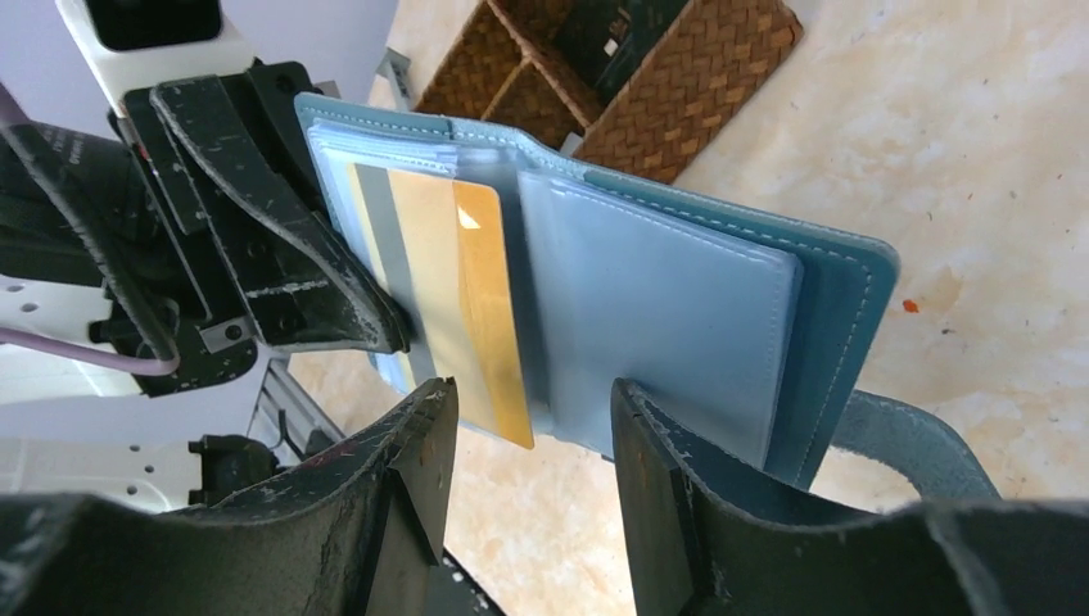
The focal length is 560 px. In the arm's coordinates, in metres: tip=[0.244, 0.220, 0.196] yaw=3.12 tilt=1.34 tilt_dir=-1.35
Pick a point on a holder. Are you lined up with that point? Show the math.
Holder: at (668, 289)
Where the gripper would land if it went straight down: (533, 389)
Offset right in the picture ≈ 0.049 m
Offset up in the picture ≈ 0.012 m
Picture right, in the arm's axes = (cos(yaw), sin(yaw)) = (cos(3.12), sin(3.12)) = (-1.000, 0.022)
Picture up, in the arm's axes = (-sin(yaw), cos(yaw)) = (-0.022, -1.000)
Move = offset right · picture right + offset up · picture up = 0.049 · (-1.000, 0.022) + 0.012 · (-0.022, -1.000) = (-0.049, -0.011) m
New position = tip + move = (0.244, 0.220) + (-0.049, -0.011) = (0.195, 0.209) m
Length of the move = √((-0.049)² + (-0.011)²) = 0.050 m
Lined up (within 0.02 m)? 0.050 ≥ 0.02, so no
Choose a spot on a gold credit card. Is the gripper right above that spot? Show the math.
Gold credit card: at (477, 302)
Where the gripper would land if it went straight down: (533, 389)
Offset right in the picture ≈ 0.000 m
Offset up in the picture ≈ 0.019 m
Picture right, in the arm's axes = (cos(yaw), sin(yaw)) = (cos(3.12), sin(3.12)) = (-1.000, 0.022)
Picture up, in the arm's axes = (-sin(yaw), cos(yaw)) = (-0.022, -1.000)
Move = offset right · picture right + offset up · picture up = 0.000 · (-1.000, 0.022) + 0.019 · (-0.022, -1.000) = (0.000, -0.019) m
New position = tip + move = (0.244, 0.220) + (0.000, -0.019) = (0.244, 0.201) m
Length of the move = √(0.000² + (-0.019)²) = 0.019 m
Lined up (within 0.02 m)? 0.019 < 0.02, so yes
